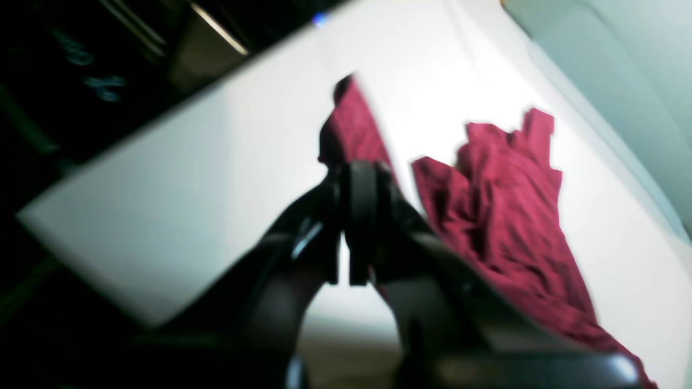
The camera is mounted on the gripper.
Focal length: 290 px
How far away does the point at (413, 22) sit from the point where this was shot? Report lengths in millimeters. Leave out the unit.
482

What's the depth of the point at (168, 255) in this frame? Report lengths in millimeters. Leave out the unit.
236

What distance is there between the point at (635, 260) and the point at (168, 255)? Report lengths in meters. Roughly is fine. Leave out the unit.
0.70

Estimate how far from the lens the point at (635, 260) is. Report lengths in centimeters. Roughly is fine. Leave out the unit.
51

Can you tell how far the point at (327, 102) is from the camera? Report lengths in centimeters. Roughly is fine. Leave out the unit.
35

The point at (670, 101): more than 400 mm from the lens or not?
yep

